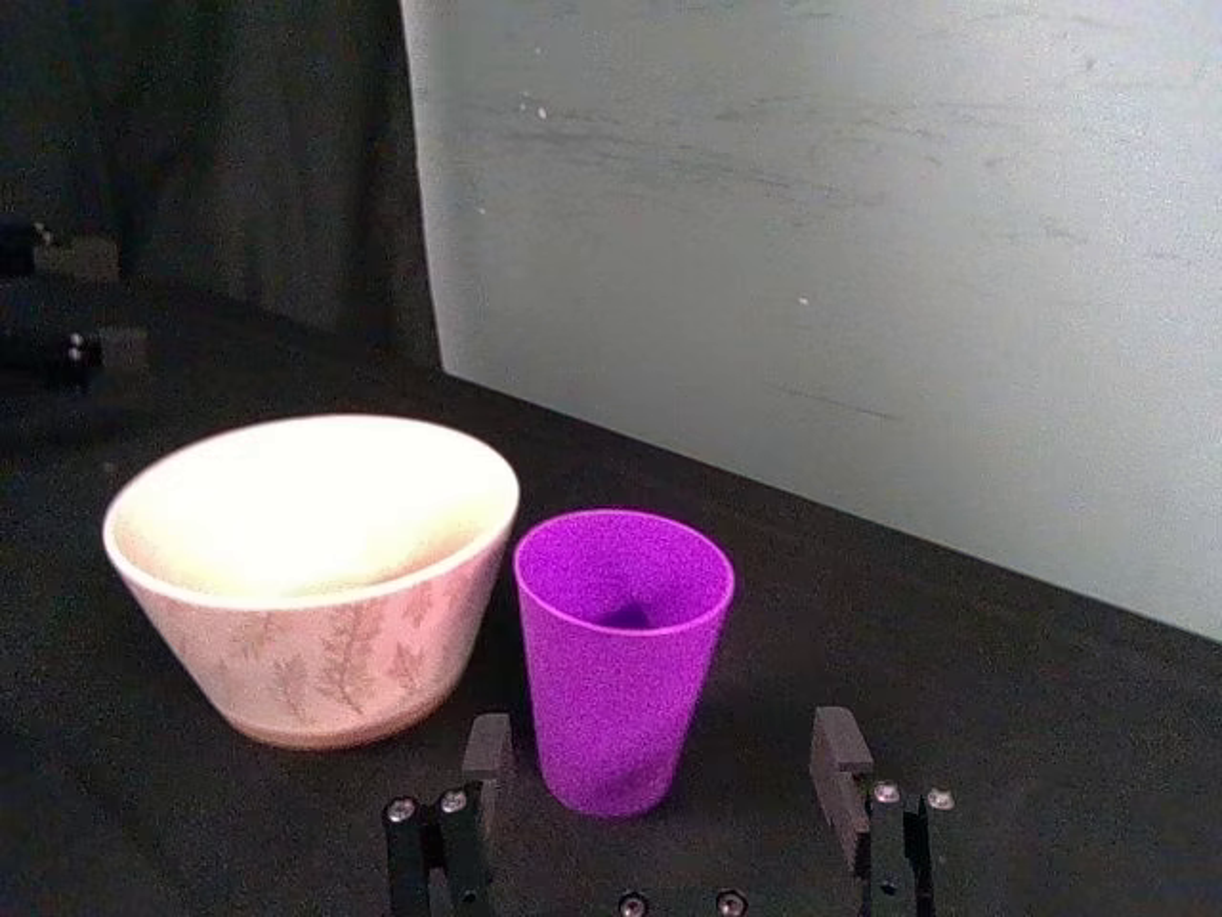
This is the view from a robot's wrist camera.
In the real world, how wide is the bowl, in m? About 0.107 metres, judging by the image.
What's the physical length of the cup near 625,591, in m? I'd put the cup near 625,591 at 0.096 metres.
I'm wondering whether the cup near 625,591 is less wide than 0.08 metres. yes
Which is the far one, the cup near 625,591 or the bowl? The bowl is the farther one.
